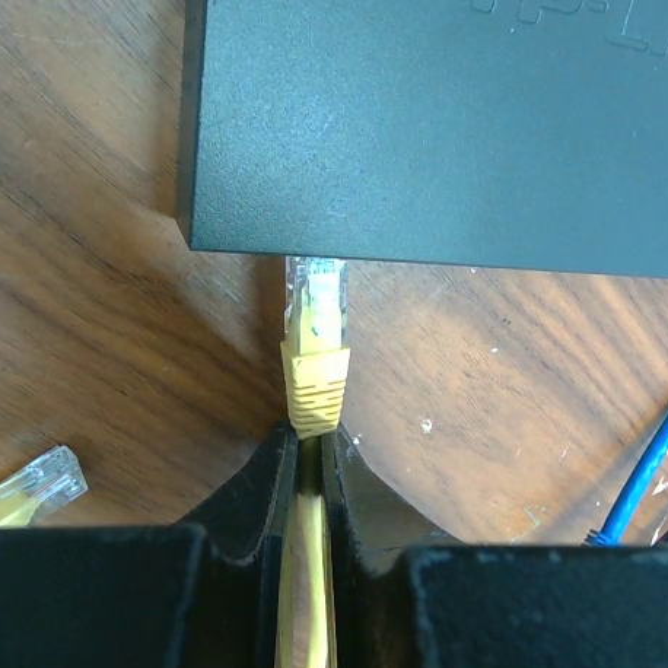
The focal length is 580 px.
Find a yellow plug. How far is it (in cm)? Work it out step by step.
Position in the image: (317, 353)
Edges: (282, 347), (347, 347)
Apparent size = 347 - 282 = 65 px
Real size: about 1.4 cm
Distance from the camera = focal length * real size / apparent size = 580 * 1.4 / 65 = 12.5 cm
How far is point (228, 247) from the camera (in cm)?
9.9
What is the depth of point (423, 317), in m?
0.149
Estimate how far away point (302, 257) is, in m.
0.114
